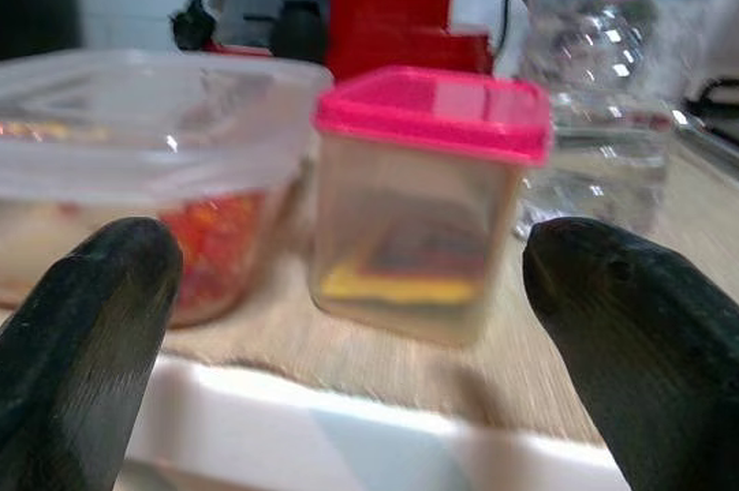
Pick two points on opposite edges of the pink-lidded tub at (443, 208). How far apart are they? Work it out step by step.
Real size ≈ 5.4 cm
Edges: (318, 189), (513, 219)
Size in pixels = sqrt((513 - 318)^2 + (219 - 189)^2) = 197 px
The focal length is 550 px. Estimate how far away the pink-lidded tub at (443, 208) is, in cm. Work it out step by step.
Distance from the camera = focal length * real size / size in pixels = 550 * 5.4 / 197 = 15.1 cm
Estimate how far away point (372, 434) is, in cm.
13.7
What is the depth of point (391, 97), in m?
0.166
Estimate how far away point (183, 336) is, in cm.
16.6
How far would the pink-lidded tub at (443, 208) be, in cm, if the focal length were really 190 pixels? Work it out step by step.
Distance from the camera = focal length * real size / size in pixels = 190 * 5.4 / 197 = 5.2 cm
